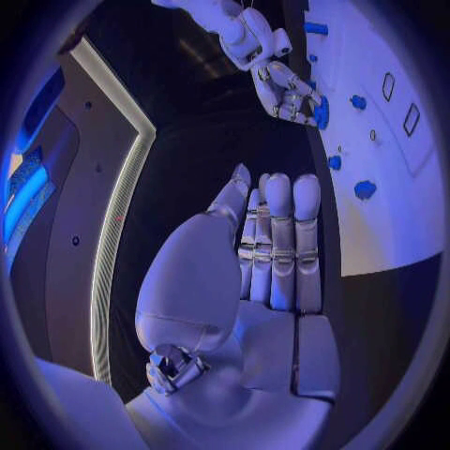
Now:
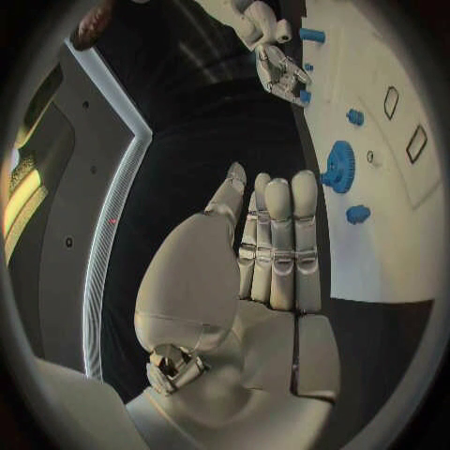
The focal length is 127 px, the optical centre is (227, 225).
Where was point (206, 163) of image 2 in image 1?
[212, 157]
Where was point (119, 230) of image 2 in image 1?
[125, 227]
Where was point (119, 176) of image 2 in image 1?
[124, 174]
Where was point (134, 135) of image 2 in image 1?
[138, 132]
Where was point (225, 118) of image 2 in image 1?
[229, 112]
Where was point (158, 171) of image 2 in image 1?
[164, 166]
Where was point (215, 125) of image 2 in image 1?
[219, 119]
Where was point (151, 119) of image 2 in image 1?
[154, 116]
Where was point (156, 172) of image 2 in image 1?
[161, 168]
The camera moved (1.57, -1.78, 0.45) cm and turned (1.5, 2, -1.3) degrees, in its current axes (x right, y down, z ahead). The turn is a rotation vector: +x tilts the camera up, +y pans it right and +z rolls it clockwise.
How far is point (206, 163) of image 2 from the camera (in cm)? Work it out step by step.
Same point in image 1: (212, 157)
Lens distortion: too large to triangulate
Depth by eye ≈ 75.4 cm
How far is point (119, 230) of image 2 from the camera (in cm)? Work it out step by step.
Same point in image 1: (125, 227)
Lens distortion: too large to triangulate
Depth by eye ≈ 89.5 cm
